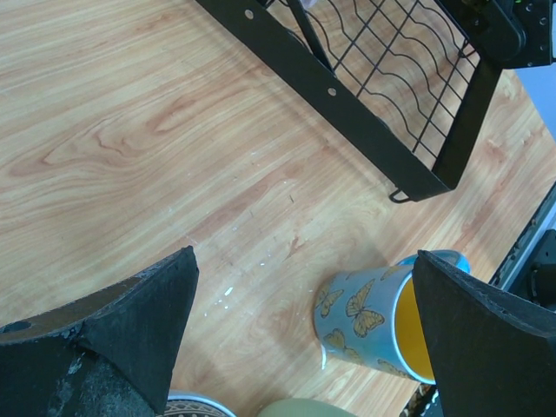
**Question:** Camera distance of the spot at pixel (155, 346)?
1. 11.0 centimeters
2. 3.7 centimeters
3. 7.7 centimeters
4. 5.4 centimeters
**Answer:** 1. 11.0 centimeters

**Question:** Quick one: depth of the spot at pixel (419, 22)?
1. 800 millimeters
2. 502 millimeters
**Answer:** 2. 502 millimeters

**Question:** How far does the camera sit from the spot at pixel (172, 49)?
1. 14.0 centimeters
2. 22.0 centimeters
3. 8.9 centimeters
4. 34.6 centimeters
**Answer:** 4. 34.6 centimeters

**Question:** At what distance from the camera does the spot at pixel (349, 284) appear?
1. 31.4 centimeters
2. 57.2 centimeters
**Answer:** 1. 31.4 centimeters

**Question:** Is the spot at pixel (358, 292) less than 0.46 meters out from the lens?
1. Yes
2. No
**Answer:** 1. Yes

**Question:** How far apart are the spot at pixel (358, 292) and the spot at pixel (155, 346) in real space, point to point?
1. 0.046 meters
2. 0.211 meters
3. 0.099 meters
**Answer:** 2. 0.211 meters

